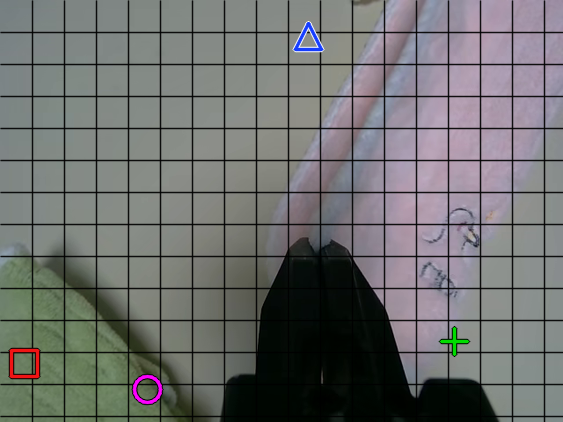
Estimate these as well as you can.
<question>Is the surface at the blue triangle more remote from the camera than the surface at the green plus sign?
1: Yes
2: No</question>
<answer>1</answer>
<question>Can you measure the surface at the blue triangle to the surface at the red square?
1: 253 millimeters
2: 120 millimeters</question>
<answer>1</answer>
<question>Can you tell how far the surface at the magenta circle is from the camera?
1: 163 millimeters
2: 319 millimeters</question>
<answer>1</answer>
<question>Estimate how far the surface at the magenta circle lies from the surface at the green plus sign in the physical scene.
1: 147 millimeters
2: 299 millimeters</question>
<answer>1</answer>
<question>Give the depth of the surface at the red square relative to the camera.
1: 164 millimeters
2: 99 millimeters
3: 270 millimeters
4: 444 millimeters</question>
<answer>1</answer>
